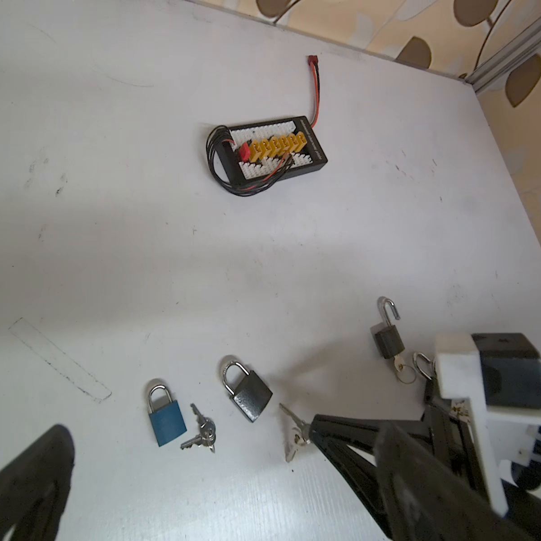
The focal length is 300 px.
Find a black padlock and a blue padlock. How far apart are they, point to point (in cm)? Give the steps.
Black padlock: at (252, 395), depth: about 27.1 cm
Blue padlock: at (168, 423), depth: about 24.2 cm
Offset across the image: about 7.1 cm
Depth offset = 27.1 - 24.2 = 2.9 cm
Distance = sqrt(offset across the image^2 + depth offset^2) = sqrt(7.1^2 + 2.9^2) = 7.7 cm
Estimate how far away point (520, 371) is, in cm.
15.6
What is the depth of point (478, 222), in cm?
50.4
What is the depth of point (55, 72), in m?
0.305
